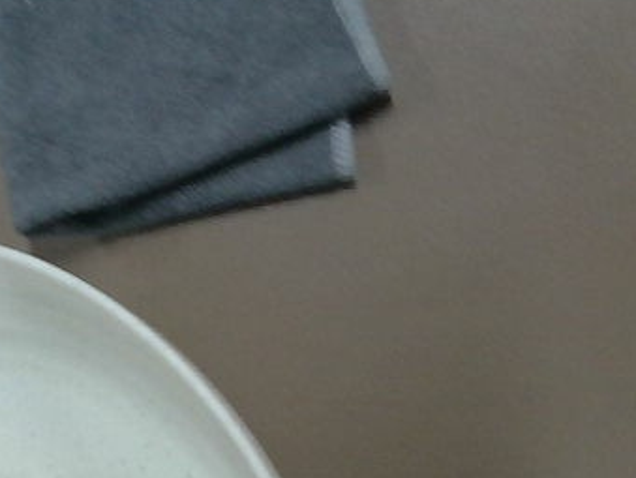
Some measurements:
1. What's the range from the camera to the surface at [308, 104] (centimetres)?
Estimated at 27.0 cm.
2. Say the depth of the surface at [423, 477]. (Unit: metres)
About 0.267 m from the camera.
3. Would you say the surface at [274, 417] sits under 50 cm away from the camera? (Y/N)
Y
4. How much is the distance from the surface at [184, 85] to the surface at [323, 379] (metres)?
About 0.104 m apart.
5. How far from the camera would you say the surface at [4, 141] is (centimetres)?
Estimated at 29.1 cm.
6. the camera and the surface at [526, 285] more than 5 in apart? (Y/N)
Y
